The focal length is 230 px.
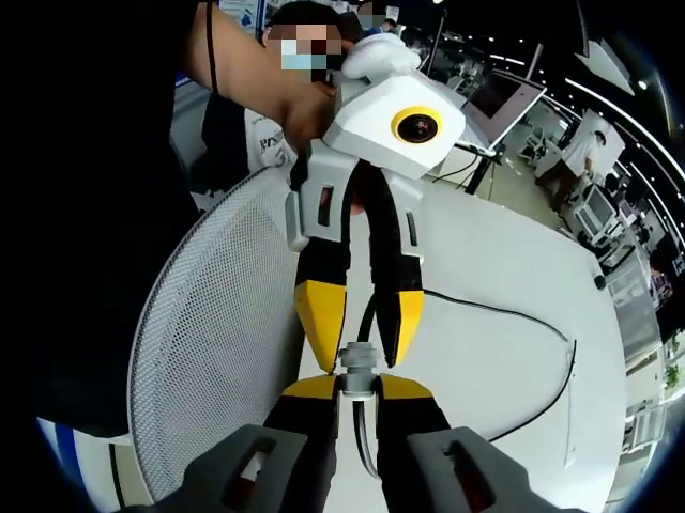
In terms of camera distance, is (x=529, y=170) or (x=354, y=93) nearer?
(x=354, y=93)

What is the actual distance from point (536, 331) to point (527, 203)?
264.2 cm

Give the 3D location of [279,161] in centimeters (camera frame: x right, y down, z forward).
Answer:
(-22.3, -32.9, 63.3)

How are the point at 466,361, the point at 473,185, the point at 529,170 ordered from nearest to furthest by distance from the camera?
the point at 466,361 → the point at 473,185 → the point at 529,170

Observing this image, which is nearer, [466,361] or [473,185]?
[466,361]

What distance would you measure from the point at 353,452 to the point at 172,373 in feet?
0.746

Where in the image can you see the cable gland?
(359, 362)

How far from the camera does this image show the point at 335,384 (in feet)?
0.309

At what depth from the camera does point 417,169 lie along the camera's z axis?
0.456 feet

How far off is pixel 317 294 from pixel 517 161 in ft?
14.494

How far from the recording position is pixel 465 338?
324 mm

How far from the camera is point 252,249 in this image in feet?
0.833

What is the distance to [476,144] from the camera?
0.419 m

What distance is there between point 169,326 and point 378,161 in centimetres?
21.7

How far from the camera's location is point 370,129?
107mm

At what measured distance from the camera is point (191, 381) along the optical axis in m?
0.156

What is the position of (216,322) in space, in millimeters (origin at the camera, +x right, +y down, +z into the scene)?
(-141, 58, 204)

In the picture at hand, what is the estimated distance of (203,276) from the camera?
193 millimetres
